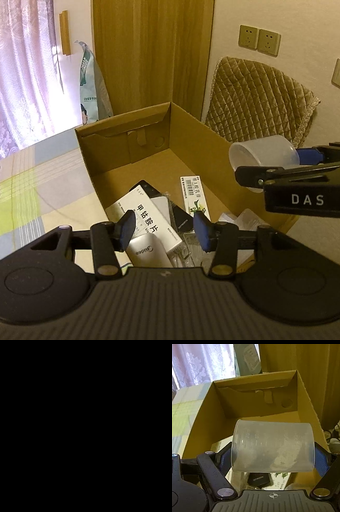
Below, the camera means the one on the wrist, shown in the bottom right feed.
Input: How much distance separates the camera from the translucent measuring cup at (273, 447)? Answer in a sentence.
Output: The depth at the translucent measuring cup at (273, 447) is 12.0cm.
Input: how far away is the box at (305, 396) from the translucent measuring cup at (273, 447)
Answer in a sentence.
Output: The box at (305, 396) lies at a distance from the translucent measuring cup at (273, 447) of about 20.7cm.
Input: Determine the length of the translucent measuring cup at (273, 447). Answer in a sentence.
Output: The longest side of the translucent measuring cup at (273, 447) is approximately 6.3cm.
